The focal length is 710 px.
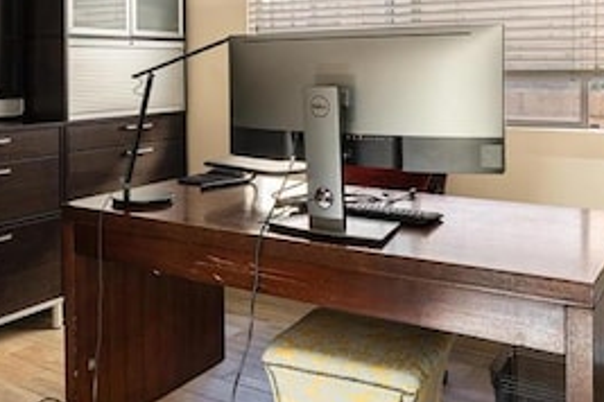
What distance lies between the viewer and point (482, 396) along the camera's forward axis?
2.67 meters

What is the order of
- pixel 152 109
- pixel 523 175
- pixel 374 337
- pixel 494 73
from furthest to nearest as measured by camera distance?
pixel 152 109, pixel 523 175, pixel 374 337, pixel 494 73

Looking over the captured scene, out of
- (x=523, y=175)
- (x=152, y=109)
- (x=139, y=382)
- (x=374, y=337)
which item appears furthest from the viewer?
(x=152, y=109)

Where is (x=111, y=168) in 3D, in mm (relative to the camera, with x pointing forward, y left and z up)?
(3334, 906, 166)

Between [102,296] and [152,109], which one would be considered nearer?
[102,296]

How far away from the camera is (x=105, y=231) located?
2.06 m

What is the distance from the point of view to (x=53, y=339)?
310 cm

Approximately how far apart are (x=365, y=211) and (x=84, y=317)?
929mm

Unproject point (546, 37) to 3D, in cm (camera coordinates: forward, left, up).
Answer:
(288, -100, 68)

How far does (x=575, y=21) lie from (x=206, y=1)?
1.86m

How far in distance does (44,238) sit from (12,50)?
2.84ft

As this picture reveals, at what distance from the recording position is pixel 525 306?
4.96ft

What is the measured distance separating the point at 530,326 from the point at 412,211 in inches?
21.9

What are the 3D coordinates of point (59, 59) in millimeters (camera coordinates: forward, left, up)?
(3060, 1086, 636)

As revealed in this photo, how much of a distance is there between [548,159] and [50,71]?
2187 mm

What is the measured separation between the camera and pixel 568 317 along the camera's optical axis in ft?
4.81

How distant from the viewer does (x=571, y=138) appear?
2.87 metres

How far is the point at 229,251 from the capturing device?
5.96 feet

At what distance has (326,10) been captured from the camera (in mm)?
3366

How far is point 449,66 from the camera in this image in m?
1.66

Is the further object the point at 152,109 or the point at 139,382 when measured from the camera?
the point at 152,109

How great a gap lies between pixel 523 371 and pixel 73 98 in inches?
85.2
